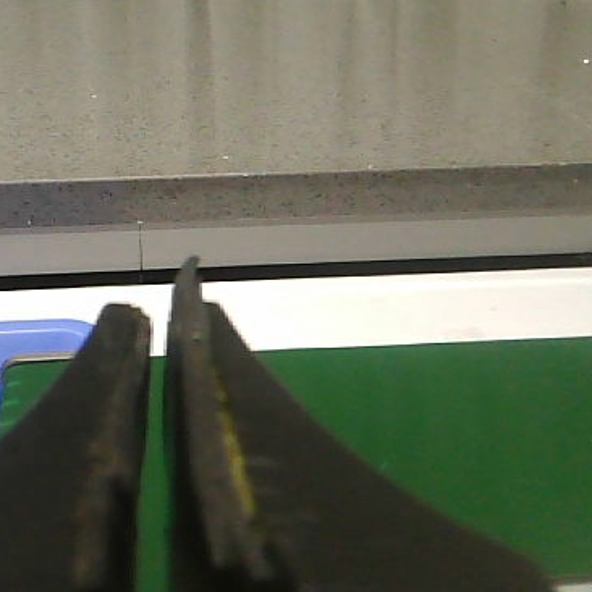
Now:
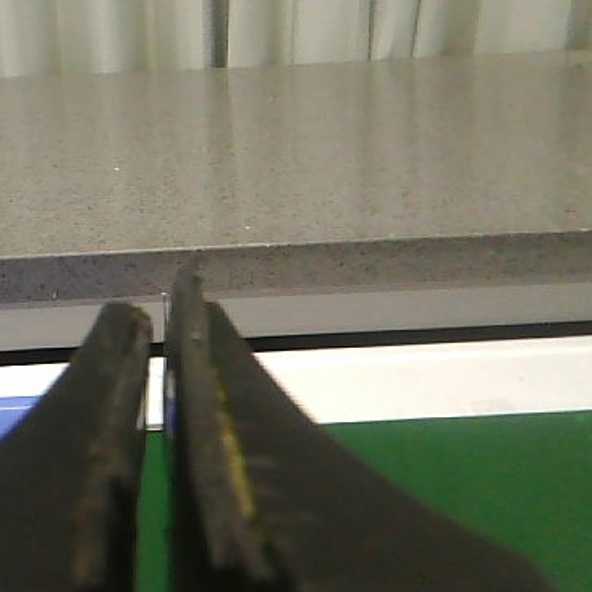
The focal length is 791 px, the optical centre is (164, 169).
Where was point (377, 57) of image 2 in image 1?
out of view
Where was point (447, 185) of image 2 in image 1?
[427, 117]
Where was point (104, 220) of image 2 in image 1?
[80, 148]
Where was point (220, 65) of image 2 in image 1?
out of view
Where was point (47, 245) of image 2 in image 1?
[22, 171]
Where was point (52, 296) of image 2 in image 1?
[26, 223]
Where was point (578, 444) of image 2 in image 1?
[548, 371]
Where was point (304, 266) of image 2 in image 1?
[282, 196]
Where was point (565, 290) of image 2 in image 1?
[539, 223]
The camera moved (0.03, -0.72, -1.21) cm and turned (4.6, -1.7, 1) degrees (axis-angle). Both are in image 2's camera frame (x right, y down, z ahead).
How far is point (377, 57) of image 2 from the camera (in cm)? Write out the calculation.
Match in image 1: out of view, so can't triangulate
Estimated depth ≈ 118.6 cm
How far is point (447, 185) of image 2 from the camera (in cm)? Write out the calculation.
Match in image 1: (427, 117)
Lens distortion: small
Corrected for the turn = (427, 117) rotated by (-4.6, 1.7, -1) degrees = (452, 176)
Parallax in y = 176 - 185 = -9 px, too small to triangulate
Estimated depth ≈ 70.7 cm
